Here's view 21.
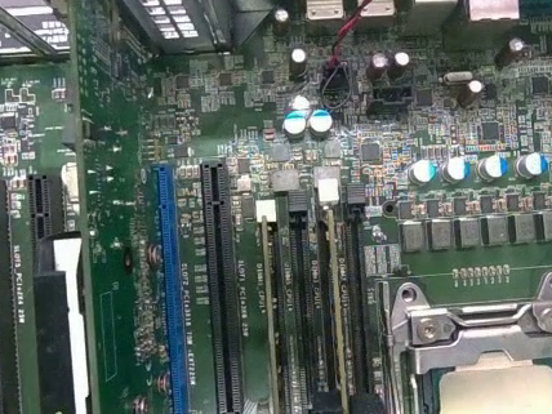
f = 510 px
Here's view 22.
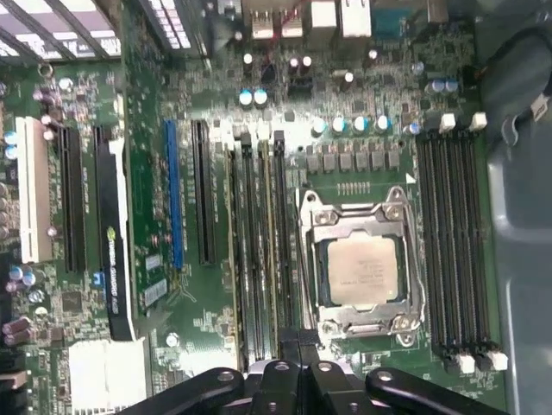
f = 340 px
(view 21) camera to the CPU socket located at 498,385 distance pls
It's about 6.9 inches away.
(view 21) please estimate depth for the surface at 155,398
It's roughly 6.2 inches from the lens.
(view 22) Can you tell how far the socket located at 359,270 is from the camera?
It's 8.4 inches away.
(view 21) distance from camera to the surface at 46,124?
Roughly 7.7 inches.
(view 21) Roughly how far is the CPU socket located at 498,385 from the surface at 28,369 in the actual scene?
The distance is about 6.7 inches.
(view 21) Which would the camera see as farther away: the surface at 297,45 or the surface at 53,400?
The surface at 297,45 is further away.
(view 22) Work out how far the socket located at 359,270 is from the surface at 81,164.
I'd say 7.3 inches.
